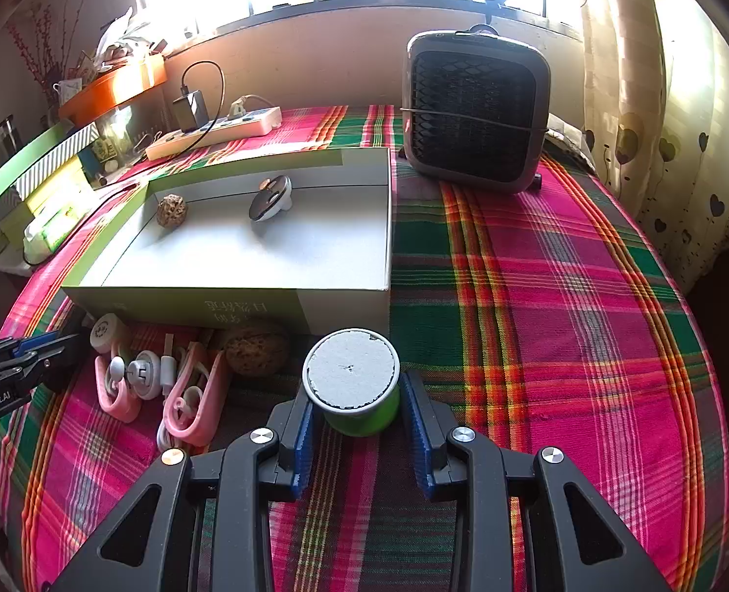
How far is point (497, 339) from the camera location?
0.463 ft

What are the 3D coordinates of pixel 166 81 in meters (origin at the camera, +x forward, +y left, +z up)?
(0.440, 0.445, 0.494)

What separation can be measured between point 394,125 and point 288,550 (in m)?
0.436

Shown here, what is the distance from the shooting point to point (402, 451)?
11.0 centimetres

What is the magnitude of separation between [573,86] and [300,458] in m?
0.675

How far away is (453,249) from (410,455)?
12.8 centimetres

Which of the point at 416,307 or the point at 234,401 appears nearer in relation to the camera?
the point at 234,401

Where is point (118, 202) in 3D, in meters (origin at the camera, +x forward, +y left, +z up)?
(0.300, 0.341, 0.133)

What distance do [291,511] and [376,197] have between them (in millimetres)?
211

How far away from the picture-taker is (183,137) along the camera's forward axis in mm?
379

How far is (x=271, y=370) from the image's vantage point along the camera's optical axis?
121mm

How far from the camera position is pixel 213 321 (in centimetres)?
14.5

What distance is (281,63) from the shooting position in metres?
0.444

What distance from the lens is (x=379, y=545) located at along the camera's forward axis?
0.085 metres

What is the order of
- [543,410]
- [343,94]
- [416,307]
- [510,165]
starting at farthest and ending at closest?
[343,94], [510,165], [416,307], [543,410]

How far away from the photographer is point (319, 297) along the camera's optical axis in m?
0.123

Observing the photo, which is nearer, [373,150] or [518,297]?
[518,297]

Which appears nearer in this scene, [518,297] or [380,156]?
[518,297]

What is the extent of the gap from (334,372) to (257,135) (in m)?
0.403

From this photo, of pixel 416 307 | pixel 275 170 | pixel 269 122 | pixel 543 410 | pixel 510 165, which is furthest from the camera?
pixel 269 122

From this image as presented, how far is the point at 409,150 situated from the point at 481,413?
8.27 inches

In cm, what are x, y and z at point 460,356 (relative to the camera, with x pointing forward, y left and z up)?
(13.7, -4.6, -2.9)

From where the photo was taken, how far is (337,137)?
0.338m
